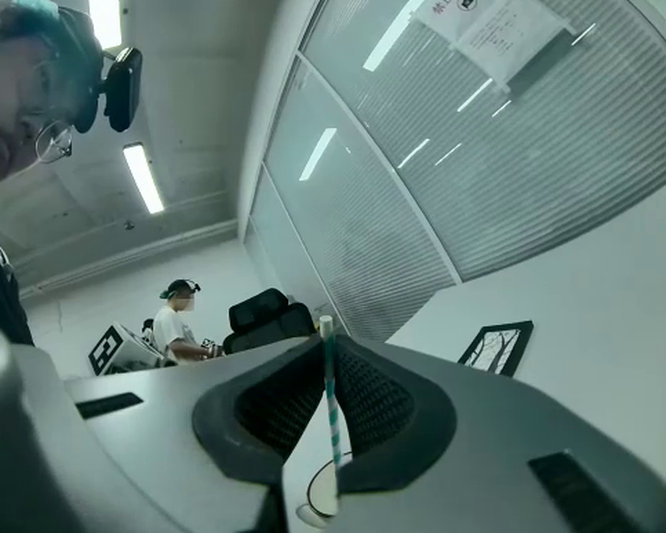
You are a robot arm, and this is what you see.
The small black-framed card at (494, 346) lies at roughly 327mm from the camera.
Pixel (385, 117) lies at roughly 770mm from the camera.
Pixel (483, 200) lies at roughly 632mm from the camera.
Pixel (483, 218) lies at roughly 658mm from the camera.
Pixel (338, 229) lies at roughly 1347mm from the camera.
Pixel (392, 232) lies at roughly 1013mm from the camera.
